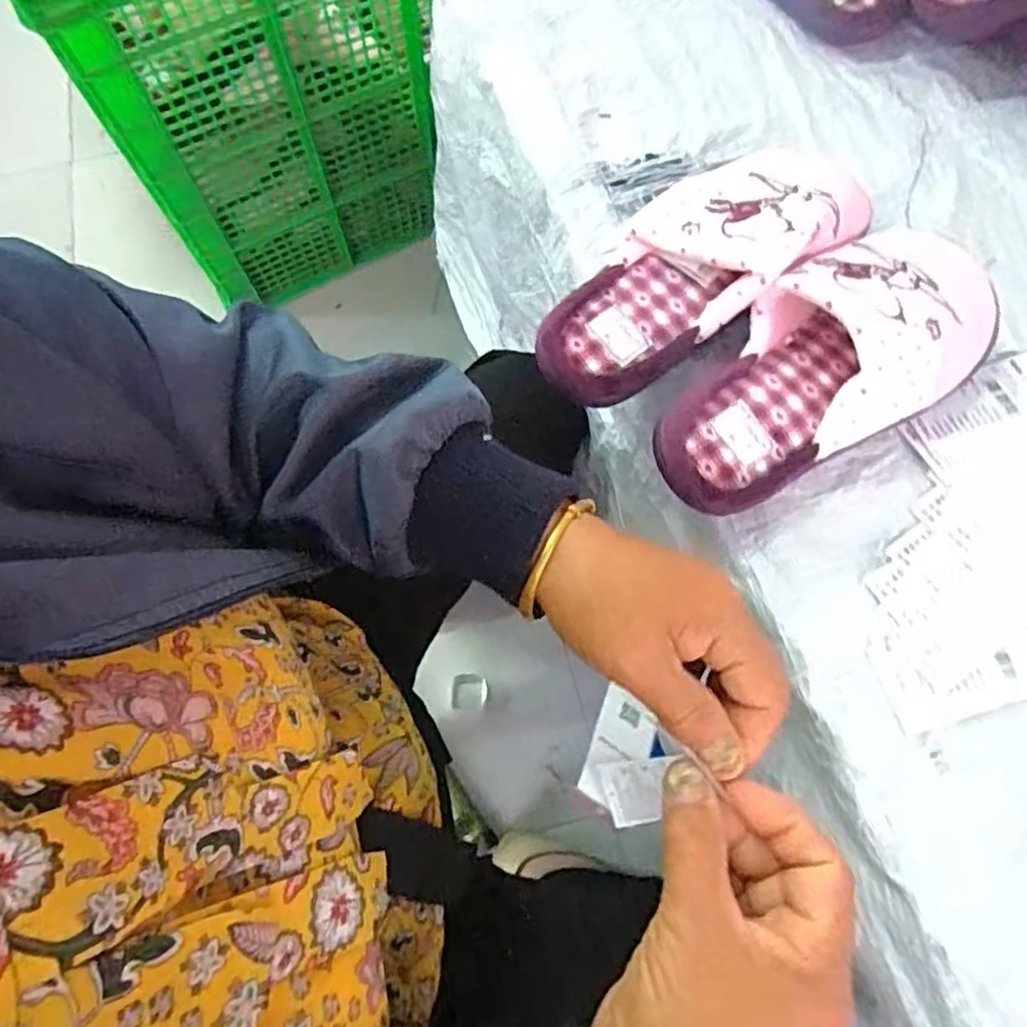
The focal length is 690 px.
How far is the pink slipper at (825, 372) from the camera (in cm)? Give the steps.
Edge pixels: (654, 458), (985, 270)
Actual span across the view ≈ 21.9 cm
Span in the image = √((985 − 654)² + (458 − 270)²) = 381 px
Distance from the camera = focal length × actual span / span in the image = 690 × 21.9 / 381 = 39.7 cm
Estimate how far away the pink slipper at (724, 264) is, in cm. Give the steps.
Edge pixels: (543, 372), (839, 166)
Actual span across the view ≈ 22.5 cm
Span in the image = √((839 − 543)² + (372 − 166)²) = 361 px
Distance from the camera = focal length × actual span / span in the image = 690 × 22.5 / 361 = 43.0 cm
